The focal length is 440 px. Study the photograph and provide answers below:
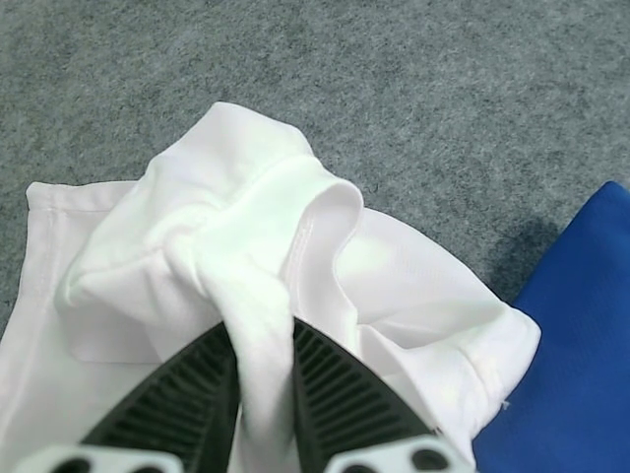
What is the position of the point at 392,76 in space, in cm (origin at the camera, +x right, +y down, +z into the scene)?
(4.0, -9.1, 25.3)

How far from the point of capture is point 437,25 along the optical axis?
0.856 ft

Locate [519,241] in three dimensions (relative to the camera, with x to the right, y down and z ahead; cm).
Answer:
(9.3, 0.2, 20.9)

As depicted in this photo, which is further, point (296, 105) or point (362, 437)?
point (296, 105)

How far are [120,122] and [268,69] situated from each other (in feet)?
0.314

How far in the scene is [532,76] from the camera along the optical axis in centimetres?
23.9

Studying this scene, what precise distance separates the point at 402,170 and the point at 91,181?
17.8cm

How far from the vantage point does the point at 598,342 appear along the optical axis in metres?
0.164

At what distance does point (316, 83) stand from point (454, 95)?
0.078m

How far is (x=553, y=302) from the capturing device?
0.588ft

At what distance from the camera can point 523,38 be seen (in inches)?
9.76

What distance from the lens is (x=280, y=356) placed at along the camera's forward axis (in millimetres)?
115

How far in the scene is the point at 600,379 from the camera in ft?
0.525

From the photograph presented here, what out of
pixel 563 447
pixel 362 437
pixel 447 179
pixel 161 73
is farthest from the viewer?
pixel 161 73

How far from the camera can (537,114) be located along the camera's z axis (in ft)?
0.755

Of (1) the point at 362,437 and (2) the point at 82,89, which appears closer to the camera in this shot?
(1) the point at 362,437

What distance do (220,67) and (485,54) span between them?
15.6 cm

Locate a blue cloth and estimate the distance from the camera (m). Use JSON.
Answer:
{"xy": [576, 326], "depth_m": 0.170}
